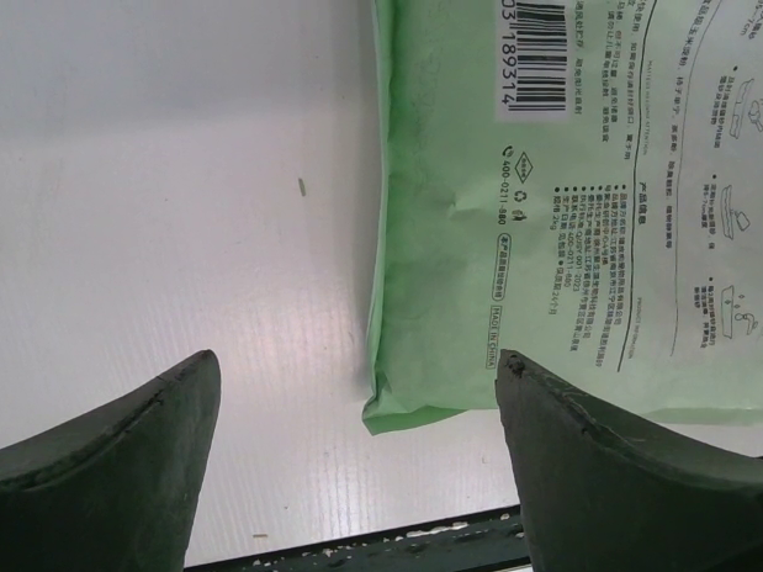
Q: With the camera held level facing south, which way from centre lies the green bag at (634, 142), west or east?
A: West.
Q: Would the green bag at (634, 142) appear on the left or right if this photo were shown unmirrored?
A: Right.
